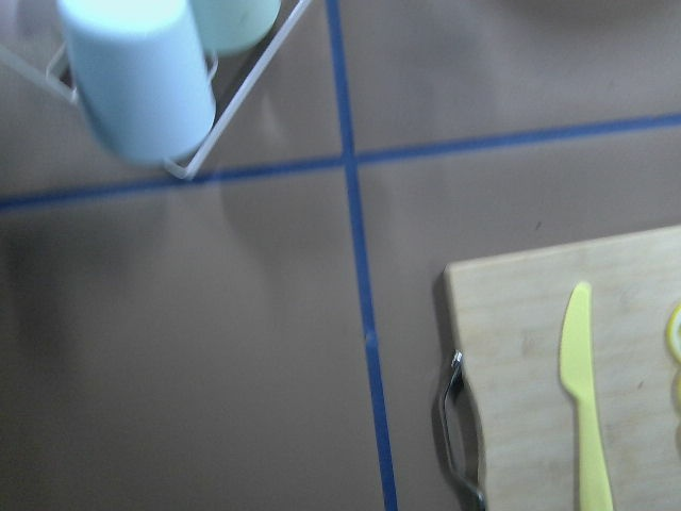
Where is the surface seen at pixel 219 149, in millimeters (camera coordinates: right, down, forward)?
(-94, -84, 384)

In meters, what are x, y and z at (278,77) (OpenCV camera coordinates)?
(-0.049, -0.141, 0.386)

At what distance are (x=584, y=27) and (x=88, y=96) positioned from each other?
1.172 ft

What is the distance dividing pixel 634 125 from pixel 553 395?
216mm

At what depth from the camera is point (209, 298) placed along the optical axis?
38.0cm

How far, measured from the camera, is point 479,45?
1.260 feet

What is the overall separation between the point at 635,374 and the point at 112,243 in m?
0.404

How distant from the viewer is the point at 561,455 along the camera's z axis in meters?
0.360

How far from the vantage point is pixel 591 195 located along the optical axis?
37.9 cm

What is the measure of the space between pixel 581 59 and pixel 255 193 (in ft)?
0.896

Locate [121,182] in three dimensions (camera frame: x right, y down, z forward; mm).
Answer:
(-170, -59, 384)

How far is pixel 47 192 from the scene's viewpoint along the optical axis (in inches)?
15.12

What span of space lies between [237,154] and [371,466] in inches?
10.21

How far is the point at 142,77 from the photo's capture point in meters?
0.244

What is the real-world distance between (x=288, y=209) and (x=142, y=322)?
14.2cm

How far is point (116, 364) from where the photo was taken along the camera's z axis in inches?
14.89

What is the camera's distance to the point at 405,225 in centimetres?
38.1

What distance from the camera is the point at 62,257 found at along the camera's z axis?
0.382 meters
